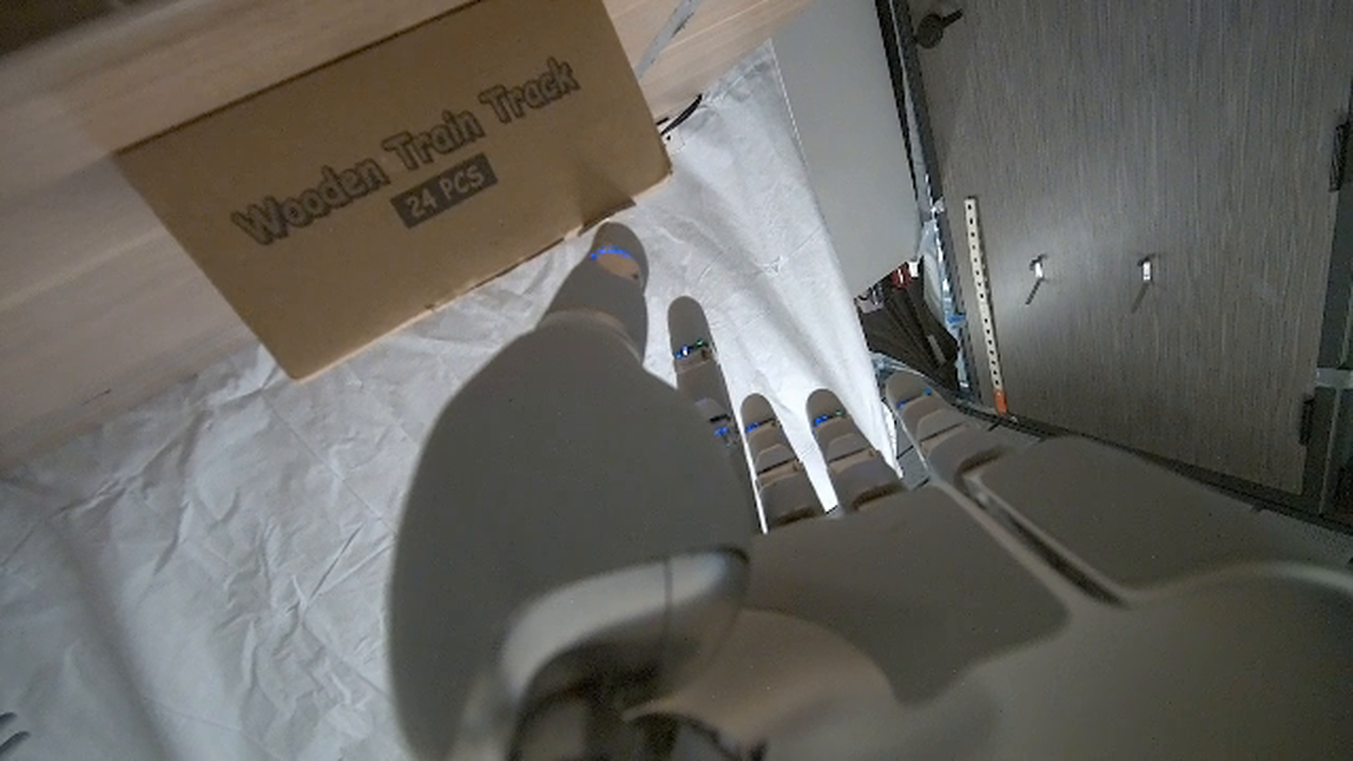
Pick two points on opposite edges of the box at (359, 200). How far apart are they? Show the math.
Real size ~ 14.0 cm
Edges: (203, 268), (634, 83)
Size in pixels = sqrt((634 - 203)**2 + (268 - 83)**2) = 469 px
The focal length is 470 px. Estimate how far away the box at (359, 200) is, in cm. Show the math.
Distance from the camera = focal length * real size / size in pixels = 470 * 14.0 / 469 = 14.0 cm
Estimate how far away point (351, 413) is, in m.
0.75
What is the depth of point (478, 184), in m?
0.15
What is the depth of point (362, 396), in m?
0.75
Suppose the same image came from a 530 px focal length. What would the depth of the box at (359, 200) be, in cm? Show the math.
Distance from the camera = focal length * real size / size in pixels = 530 * 14.0 / 469 = 15.8 cm
